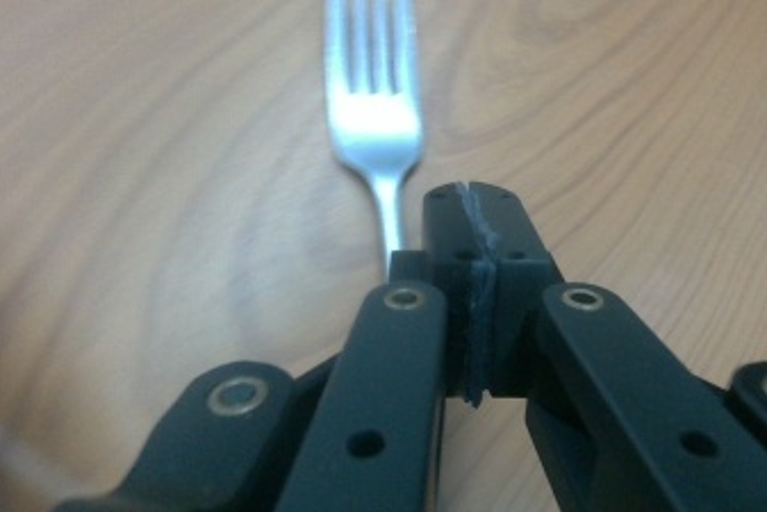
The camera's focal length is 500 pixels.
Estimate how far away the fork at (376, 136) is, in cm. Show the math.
Physical span ≈ 2.3 cm
Endpoints: (334, 139), (420, 133)
Span in the image = √((420 − 334)² + (139 − 133)²) = 86 px
Distance from the camera = focal length × physical span ÷ span in the image = 500 × 2.3 ÷ 86 = 13.4 cm
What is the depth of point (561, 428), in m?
0.08
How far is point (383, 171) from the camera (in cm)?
13.0
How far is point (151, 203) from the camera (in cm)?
11.8
